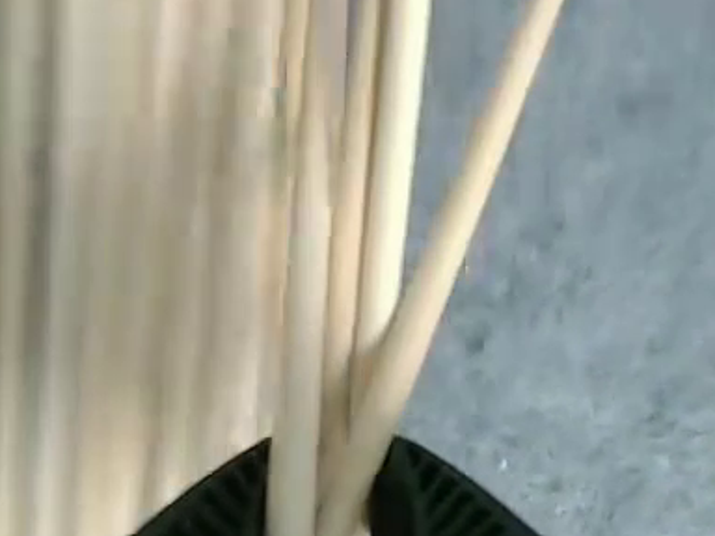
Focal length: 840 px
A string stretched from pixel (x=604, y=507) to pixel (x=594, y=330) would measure 3.7 cm.
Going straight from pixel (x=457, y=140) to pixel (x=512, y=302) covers 3.5 cm.
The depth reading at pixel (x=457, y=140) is 17.3 cm.
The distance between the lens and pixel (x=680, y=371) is 17.3 cm.
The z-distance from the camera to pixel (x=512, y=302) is 17.2 cm.
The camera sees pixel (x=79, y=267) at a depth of 16.3 cm.
